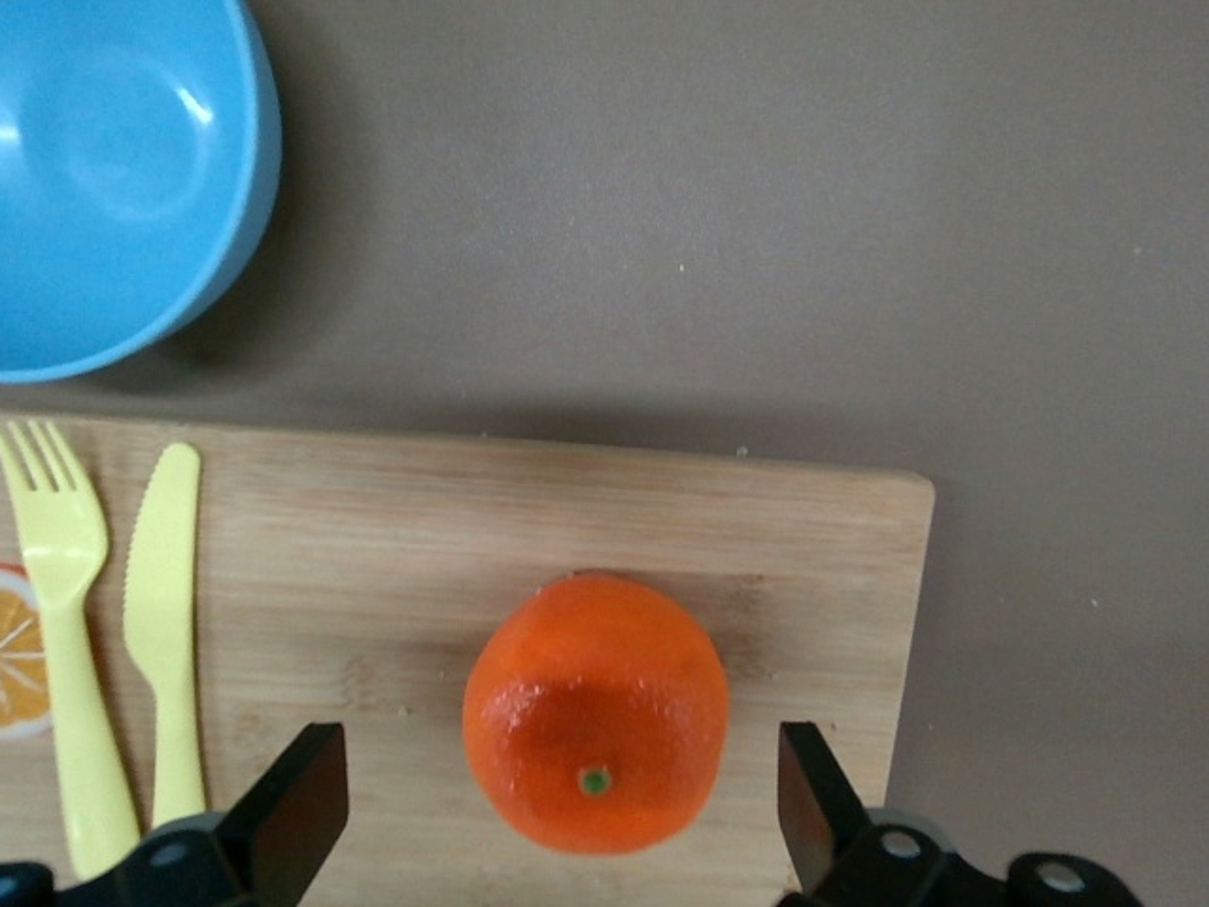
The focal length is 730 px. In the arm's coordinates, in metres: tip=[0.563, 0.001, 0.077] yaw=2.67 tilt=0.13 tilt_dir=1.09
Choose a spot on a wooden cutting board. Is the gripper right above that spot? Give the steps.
Wooden cutting board: pixel (378, 567)
Going straight down, the gripper lands at: (569, 691)
Gap right in the picture: about -0.063 m
Gap up in the picture: about 0.015 m
Picture right, in the arm's axes = (cos(yaw), sin(yaw)) = (cos(2.67), sin(2.67)) = (-0.891, 0.454)
Picture up, in the arm's axes = (-sin(yaw), cos(yaw)) = (-0.454, -0.891)
Move = gap right * picture right + gap up * picture up = -0.063 * (-0.891, 0.454) + 0.015 * (-0.454, -0.891) = (0.049, -0.042) m
Target = tip + move = (0.563, 0.001) + (0.049, -0.042) = (0.612, -0.041) m
Length of the move = sqrt(0.049^2 + (-0.042)^2) = 0.065 m
Lined up (within 0.02 m)? 0.065 >= 0.02, so no
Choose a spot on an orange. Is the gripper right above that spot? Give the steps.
Orange: pixel (595, 715)
Going straight down, the gripper lands at: (569, 691)
Gap right in the picture: about 0.006 m
Gap up in the picture: about -0.006 m
Picture right, in the arm's axes = (cos(yaw), sin(yaw)) = (cos(2.67), sin(2.67)) = (-0.891, 0.454)
Picture up, in the arm's axes = (-sin(yaw), cos(yaw)) = (-0.454, -0.891)
Move = gap right * picture right + gap up * picture up = 0.006 * (-0.891, 0.454) + (-0.006) * (-0.454, -0.891) = (-0.003, 0.008) m
Target = tip + move = (0.563, 0.001) + (-0.003, 0.008) = (0.560, 0.009) m
Length of the move = sqrt((-0.003)^2 + 0.008^2) = 0.009 m
Lined up (within 0.02 m)? 0.009 < 0.02, so yes
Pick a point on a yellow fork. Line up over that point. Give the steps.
Yellow fork: pixel (67, 624)
Going straight down, the gripper lands at: (569, 691)
Gap right in the picture: about -0.159 m
Gap up in the picture: about 0.002 m
Picture right, in the arm's axes = (cos(yaw), sin(yaw)) = (cos(2.67), sin(2.67)) = (-0.891, 0.454)
Picture up, in the arm's axes = (-sin(yaw), cos(yaw)) = (-0.454, -0.891)
Move = gap right * picture right + gap up * picture up = -0.159 * (-0.891, 0.454) + 0.002 * (-0.454, -0.891) = (0.141, -0.074) m
Target = tip + move = (0.563, 0.001) + (0.141, -0.074) = (0.704, -0.073) m
Length of the move = sqrt(0.141^2 + (-0.074)^2) = 0.159 m
Lined up already (within 0.02 m)? 0.159 >= 0.02, so no
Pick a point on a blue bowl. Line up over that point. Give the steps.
Blue bowl: pixel (106, 171)
Going straight down, the gripper lands at: (569, 691)
Gap right in the picture: about -0.133 m
Gap up in the picture: about 0.136 m
Picture right, in the arm's axes = (cos(yaw), sin(yaw)) = (cos(2.67), sin(2.67)) = (-0.891, 0.454)
Picture up, in the arm's axes = (-sin(yaw), cos(yaw)) = (-0.454, -0.891)
Move = gap right * picture right + gap up * picture up = -0.133 * (-0.891, 0.454) + 0.136 * (-0.454, -0.891) = (0.057, -0.182) m
Target = tip + move = (0.563, 0.001) + (0.057, -0.182) = (0.620, -0.181) m
Length of the move = sqrt(0.057^2 + (-0.182)^2) = 0.191 m
Lined up already (within 0.02 m)? 0.191 >= 0.02, so no
